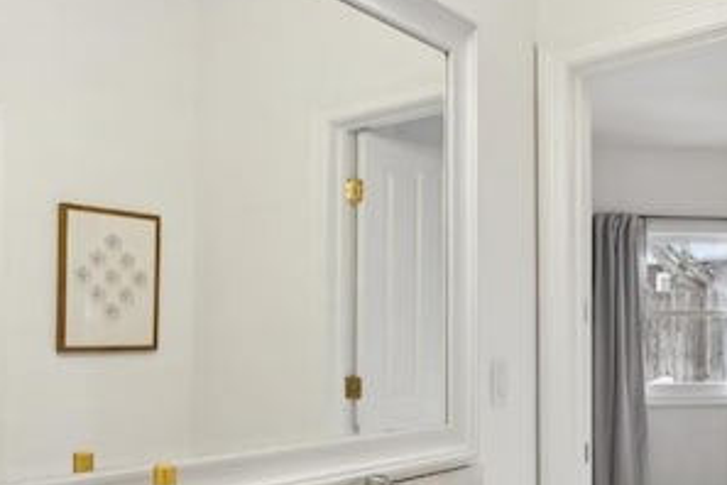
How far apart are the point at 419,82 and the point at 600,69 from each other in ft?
2.25

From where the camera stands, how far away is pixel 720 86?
437cm

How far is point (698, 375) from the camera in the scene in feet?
18.6

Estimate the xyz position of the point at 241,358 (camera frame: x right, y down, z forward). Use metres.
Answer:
(-0.22, 0.21, 1.42)

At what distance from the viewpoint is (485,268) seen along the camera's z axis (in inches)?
82.9

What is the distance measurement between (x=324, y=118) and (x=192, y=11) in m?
0.37

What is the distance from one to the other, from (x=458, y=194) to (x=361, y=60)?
42cm

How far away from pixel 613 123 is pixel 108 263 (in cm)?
431

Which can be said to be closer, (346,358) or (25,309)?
(25,309)

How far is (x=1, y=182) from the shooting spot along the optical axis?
3.59 ft

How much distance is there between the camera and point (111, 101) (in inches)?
50.0

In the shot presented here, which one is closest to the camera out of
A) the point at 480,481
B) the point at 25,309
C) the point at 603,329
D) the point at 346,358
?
the point at 25,309

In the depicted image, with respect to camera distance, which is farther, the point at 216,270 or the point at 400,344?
the point at 400,344

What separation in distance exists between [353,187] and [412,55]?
379 mm

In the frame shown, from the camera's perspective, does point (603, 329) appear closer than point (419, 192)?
No

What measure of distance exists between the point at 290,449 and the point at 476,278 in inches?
29.2

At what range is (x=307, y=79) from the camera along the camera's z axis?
165cm

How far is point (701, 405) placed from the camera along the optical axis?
555 centimetres

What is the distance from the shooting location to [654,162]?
5662 mm

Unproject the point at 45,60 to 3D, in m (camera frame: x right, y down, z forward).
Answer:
(-0.46, -0.26, 1.18)

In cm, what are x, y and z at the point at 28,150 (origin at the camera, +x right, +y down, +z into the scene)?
(-48, -13, 113)

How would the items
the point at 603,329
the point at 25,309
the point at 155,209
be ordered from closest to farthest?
the point at 25,309
the point at 155,209
the point at 603,329

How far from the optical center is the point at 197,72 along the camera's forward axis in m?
1.41
